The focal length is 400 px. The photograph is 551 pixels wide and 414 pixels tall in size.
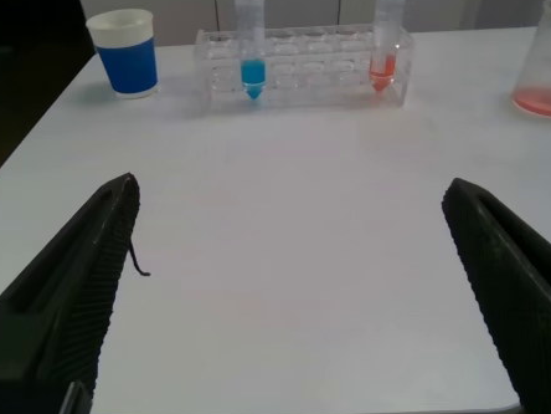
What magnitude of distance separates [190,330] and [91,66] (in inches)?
19.54

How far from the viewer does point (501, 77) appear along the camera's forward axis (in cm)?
52.6

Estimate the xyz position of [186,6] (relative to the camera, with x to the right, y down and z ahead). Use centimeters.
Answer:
(-27.7, -62.3, 122.8)

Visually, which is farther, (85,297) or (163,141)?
(163,141)

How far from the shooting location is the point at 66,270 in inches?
3.20

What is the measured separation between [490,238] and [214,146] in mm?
349

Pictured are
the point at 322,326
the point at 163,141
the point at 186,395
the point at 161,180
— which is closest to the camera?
the point at 186,395

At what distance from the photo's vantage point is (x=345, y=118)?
1.489 feet

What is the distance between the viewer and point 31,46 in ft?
9.21

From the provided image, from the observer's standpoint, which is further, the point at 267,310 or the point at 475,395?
the point at 267,310

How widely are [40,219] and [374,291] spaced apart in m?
0.28

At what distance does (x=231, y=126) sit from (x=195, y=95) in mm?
97

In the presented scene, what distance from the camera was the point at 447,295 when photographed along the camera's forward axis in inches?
10.75

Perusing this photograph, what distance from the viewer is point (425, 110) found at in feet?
1.53

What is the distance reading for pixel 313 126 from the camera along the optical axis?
44.3cm

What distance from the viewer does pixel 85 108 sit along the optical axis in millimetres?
488

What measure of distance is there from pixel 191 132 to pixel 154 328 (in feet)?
0.80

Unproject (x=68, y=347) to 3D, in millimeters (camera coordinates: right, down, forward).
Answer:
(-39, 26, 73)

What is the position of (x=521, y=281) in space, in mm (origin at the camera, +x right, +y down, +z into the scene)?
(49, 15, 83)

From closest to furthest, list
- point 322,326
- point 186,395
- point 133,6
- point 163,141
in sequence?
point 186,395 < point 322,326 < point 163,141 < point 133,6

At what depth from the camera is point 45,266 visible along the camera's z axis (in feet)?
0.26

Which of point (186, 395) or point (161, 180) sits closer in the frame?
point (186, 395)

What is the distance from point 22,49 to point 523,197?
3.36 metres
